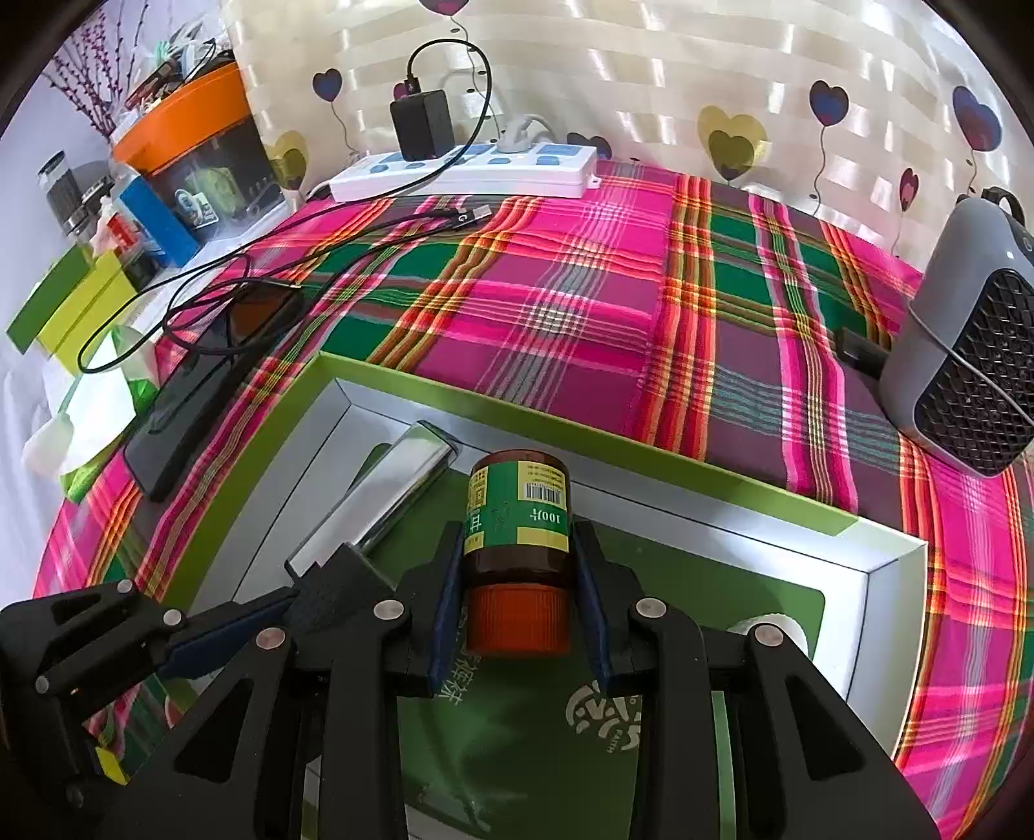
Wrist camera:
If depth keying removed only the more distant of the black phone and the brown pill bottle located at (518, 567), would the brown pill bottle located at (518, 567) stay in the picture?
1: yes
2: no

1

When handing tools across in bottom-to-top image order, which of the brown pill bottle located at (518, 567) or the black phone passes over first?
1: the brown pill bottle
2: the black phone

1

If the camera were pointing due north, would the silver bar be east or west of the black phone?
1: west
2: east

2

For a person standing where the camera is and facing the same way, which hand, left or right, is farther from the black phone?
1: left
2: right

2

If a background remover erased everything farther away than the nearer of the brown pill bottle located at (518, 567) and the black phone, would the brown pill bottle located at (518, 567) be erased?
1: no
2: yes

1

